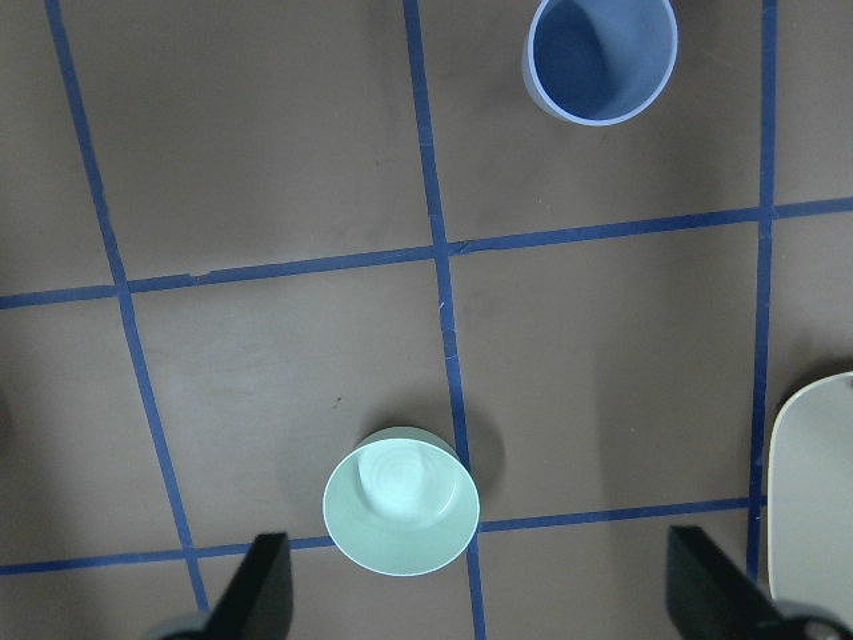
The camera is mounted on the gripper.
- Should you shift left or right to be lined up with the mint green bowl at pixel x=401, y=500?
- left
- how far ahead along the gripper direction is the mint green bowl
(in meters)
- 0.341 m
